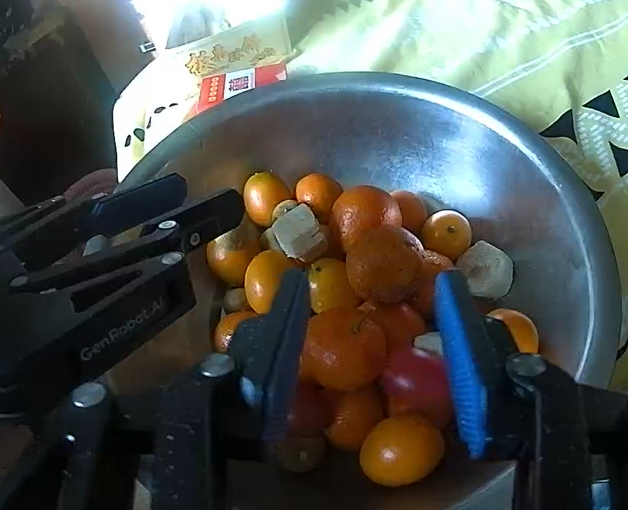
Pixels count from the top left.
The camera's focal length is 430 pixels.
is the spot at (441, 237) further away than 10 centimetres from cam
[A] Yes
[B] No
[A]
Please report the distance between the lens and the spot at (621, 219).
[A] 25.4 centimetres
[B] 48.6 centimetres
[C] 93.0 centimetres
[A]
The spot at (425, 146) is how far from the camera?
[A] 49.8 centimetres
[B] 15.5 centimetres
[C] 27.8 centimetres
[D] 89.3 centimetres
[C]
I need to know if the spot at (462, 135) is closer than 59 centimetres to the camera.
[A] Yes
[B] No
[A]
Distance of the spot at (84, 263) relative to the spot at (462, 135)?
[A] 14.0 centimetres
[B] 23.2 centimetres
[B]
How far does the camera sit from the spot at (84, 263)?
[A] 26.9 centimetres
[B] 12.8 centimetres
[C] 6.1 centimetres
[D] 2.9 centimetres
[B]
